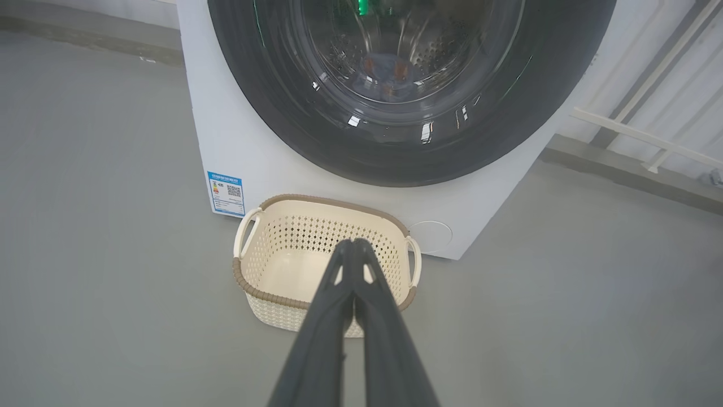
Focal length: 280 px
| range to pixel (617,96) (metres) | 1.191 |
| sensor-to-pixel (519,367) distance (metres) | 0.502 |
| pixel (297,286) distance to camera (metres) | 0.532 |
| depth offset pixel (653,327) relative to pixel (406,297) (metres) | 0.213 |
